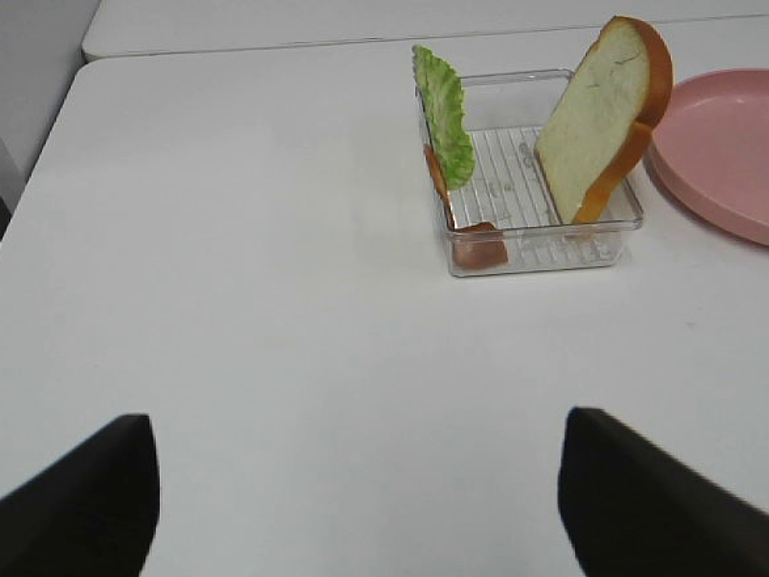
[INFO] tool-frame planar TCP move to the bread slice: 17 centimetres right and 1 centimetre up
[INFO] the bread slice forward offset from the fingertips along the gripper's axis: 37 centimetres
